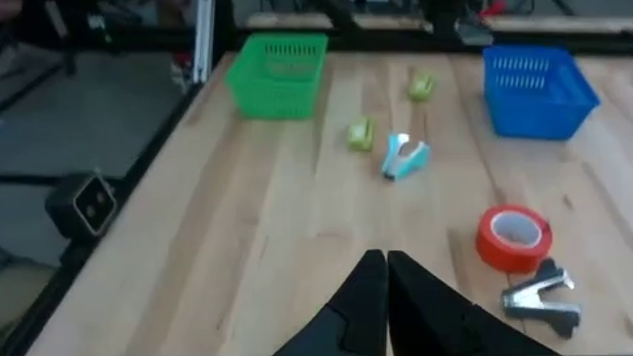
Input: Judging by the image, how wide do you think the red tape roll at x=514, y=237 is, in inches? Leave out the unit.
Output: 2.4
